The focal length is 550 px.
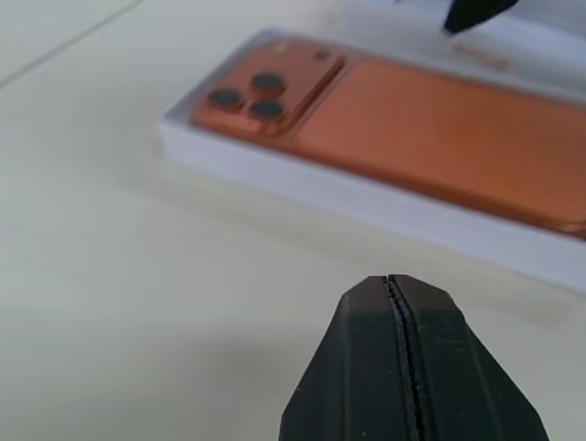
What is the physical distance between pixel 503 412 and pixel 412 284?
27 mm

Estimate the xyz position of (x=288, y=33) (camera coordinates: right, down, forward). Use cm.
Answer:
(-0.2, -8.8, 26.2)

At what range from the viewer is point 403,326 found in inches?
2.89

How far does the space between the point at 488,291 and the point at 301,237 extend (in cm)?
6.7

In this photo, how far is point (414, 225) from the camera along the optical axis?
193 mm

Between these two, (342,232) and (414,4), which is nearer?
(342,232)

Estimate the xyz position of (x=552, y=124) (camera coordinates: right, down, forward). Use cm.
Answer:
(10.3, -3.9, 21.2)

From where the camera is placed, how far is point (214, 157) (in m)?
0.218

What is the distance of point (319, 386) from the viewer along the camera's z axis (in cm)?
6.7

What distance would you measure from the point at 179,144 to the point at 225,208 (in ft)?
0.118

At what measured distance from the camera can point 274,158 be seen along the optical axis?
8.05 inches

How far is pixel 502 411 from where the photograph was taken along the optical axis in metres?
0.061

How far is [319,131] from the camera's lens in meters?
0.212

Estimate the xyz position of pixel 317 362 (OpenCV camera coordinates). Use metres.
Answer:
(0.003, 0.019, 0.073)

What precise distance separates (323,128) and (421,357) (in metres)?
0.156

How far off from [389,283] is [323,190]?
0.119 m

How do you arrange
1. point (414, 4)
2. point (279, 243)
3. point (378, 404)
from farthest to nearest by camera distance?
point (414, 4) → point (279, 243) → point (378, 404)

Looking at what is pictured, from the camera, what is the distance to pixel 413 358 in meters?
0.067

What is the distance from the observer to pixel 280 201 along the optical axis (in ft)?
0.691

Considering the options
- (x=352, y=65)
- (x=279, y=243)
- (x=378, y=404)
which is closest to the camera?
(x=378, y=404)

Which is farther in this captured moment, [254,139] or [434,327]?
[254,139]

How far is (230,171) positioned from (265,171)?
0.053 ft

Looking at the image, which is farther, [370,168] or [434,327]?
[370,168]
